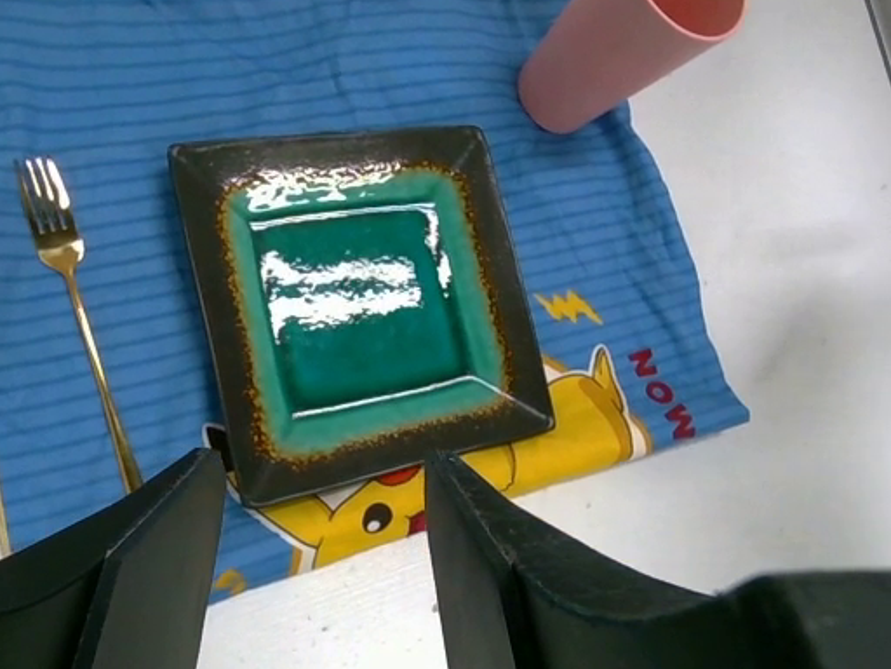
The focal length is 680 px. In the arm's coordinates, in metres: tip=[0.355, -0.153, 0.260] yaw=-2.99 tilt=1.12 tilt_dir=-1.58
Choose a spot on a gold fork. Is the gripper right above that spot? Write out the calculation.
Gold fork: at (46, 199)
Where the gripper would land: (201, 503)
Offset right in the image ≈ -0.092 m
Offset up in the image ≈ 0.162 m
Image right, in the arm's axes = (cos(yaw), sin(yaw)) = (cos(-2.99), sin(-2.99)) = (-0.989, -0.151)
Image up, in the arm's axes = (-sin(yaw), cos(yaw)) = (0.151, -0.989)
Move = offset right × image right + offset up × image up = -0.092 × (-0.989, -0.151) + 0.162 × (0.151, -0.989) = (0.115, -0.146) m
New position = tip + move = (0.355, -0.153) + (0.115, -0.146) = (0.470, -0.299) m
Distance to move = √(0.115² + (-0.146)²) = 0.186 m
Lined up (within 0.02 m)? 0.186 ≥ 0.02, so no
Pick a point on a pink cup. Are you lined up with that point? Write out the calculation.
Pink cup: at (641, 16)
Where the gripper would land: (201, 503)
Offset right in the image ≈ 0.217 m
Offset up in the image ≈ 0.261 m
Image right, in the arm's axes = (cos(yaw), sin(yaw)) = (cos(-2.99), sin(-2.99)) = (-0.989, -0.151)
Image up, in the arm's axes = (-sin(yaw), cos(yaw)) = (0.151, -0.989)
Move = offset right × image right + offset up × image up = 0.217 × (-0.989, -0.151) + 0.261 × (0.151, -0.989) = (-0.175, -0.291) m
New position = tip + move = (0.355, -0.153) + (-0.175, -0.291) = (0.180, -0.444) m
Distance to move = √((-0.175)² + (-0.291)²) = 0.340 m
Lined up (within 0.02 m)? 0.340 ≥ 0.02, so no
